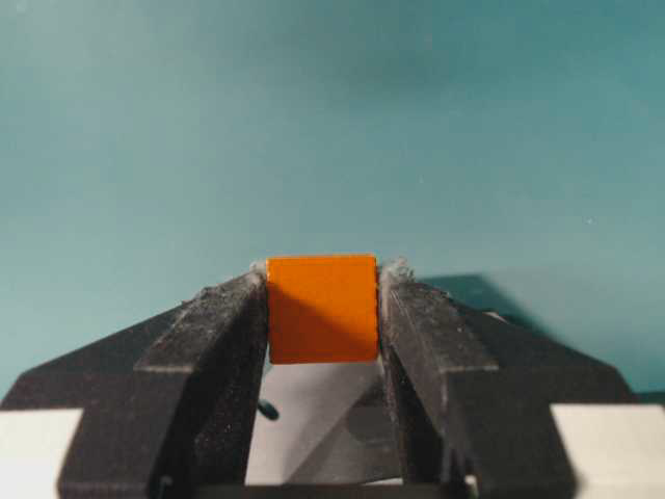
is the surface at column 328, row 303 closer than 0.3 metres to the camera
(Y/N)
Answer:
Y
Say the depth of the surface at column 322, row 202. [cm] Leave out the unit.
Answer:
30.9
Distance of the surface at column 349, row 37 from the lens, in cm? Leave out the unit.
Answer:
30.7
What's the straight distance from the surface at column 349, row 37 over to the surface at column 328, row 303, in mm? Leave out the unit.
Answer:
187
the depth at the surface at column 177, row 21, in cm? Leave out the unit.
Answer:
31.4
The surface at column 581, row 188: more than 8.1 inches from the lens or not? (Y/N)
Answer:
Y
